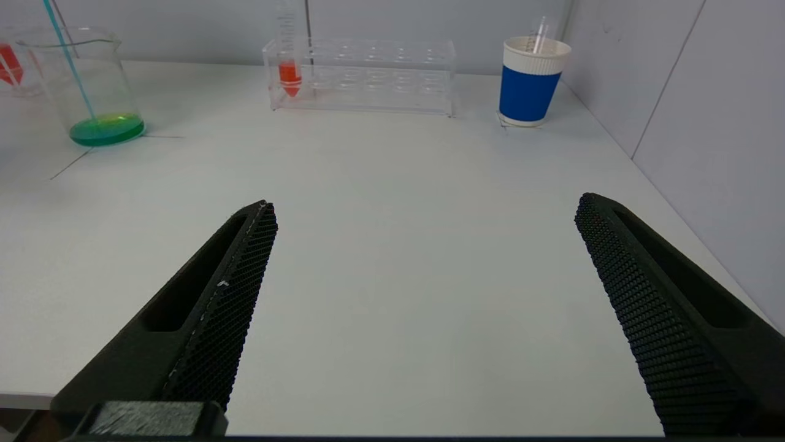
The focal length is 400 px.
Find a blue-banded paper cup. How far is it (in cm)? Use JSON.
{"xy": [532, 69], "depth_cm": 45.2}
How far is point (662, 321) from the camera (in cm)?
8.3
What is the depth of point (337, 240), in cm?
32.2
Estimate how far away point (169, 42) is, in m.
0.66
